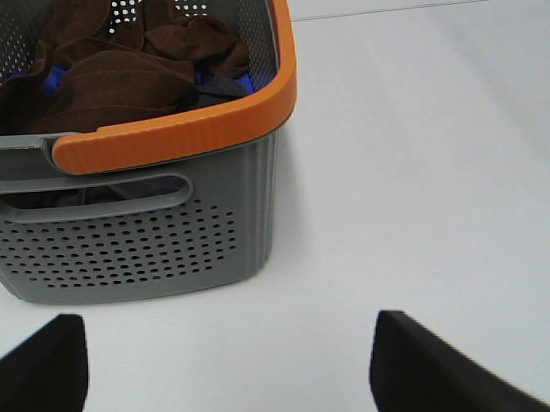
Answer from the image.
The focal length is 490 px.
forward reach from the jaw tips to the dark brown towel at (109, 74) (centimetres): 32.7
the dark brown towel at (109, 74) L/R of the jaws: left
wrist frame vert delta from the gripper axis to the dark brown towel at (109, 74) (centimetres; positive means down): -3.8
